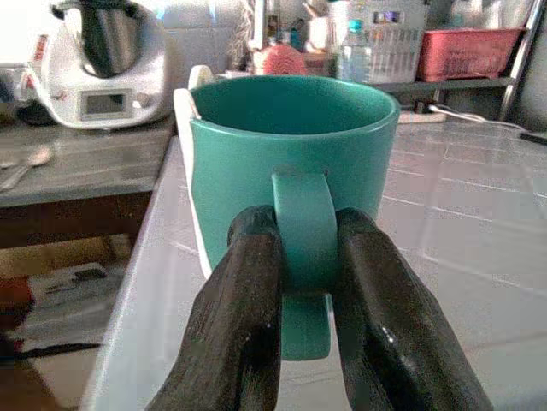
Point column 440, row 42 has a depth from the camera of 88 cm.
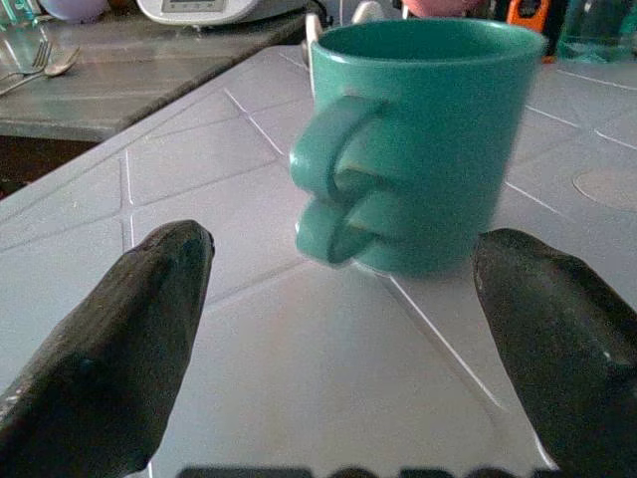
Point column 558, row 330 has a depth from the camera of 7 cm.
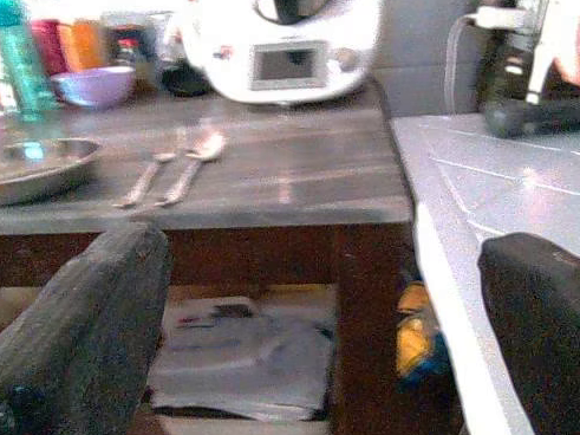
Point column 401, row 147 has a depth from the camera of 55 cm.
